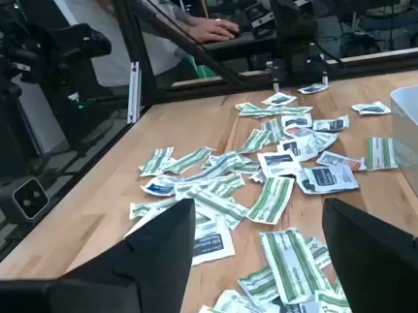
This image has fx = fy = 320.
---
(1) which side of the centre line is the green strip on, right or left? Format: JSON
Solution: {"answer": "right"}
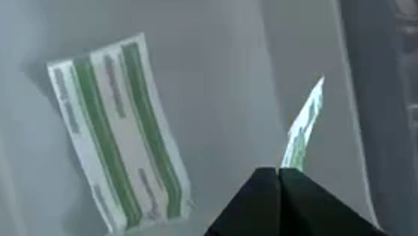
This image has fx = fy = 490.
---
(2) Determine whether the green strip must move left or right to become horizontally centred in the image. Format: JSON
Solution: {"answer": "right"}
